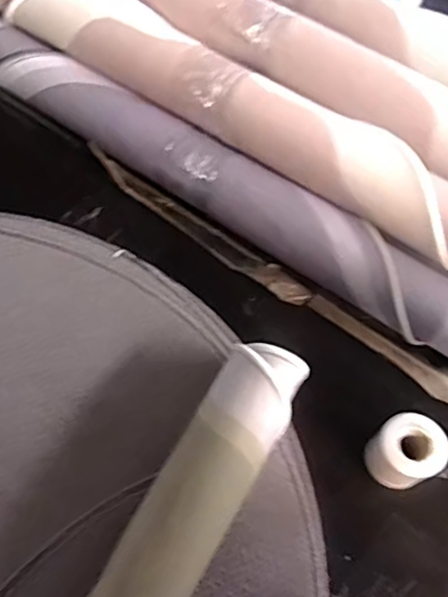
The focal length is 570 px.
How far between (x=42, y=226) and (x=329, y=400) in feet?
1.31

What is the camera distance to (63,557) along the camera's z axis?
50.3 centimetres

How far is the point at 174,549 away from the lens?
46.9 cm

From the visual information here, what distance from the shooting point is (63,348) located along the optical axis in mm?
624

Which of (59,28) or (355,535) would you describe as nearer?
(355,535)

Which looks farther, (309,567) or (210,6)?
(210,6)

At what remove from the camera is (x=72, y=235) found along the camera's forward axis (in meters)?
0.69

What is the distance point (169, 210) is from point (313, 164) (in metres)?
0.20

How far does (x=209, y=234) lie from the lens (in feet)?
2.41

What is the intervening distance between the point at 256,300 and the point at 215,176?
0.15m

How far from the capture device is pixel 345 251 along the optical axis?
25.14 inches

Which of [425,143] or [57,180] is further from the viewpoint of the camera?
[57,180]

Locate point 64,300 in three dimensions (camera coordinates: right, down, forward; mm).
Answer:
(-183, 3, 649)

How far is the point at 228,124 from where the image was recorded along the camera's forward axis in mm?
692

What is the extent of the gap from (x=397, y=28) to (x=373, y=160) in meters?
0.20

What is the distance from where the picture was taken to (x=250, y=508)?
21.34 inches

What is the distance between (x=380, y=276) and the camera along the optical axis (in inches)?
24.86

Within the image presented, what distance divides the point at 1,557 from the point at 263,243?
441 millimetres

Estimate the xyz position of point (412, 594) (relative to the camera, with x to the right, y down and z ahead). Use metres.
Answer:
(0.184, 0.288, 0.540)

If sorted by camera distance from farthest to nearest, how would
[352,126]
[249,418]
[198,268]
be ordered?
[198,268]
[352,126]
[249,418]

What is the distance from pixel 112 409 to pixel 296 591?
0.832 ft

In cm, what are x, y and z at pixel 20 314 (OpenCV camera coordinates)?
(-23.1, 1.9, 63.9)

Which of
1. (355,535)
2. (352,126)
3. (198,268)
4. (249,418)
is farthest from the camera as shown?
(198,268)
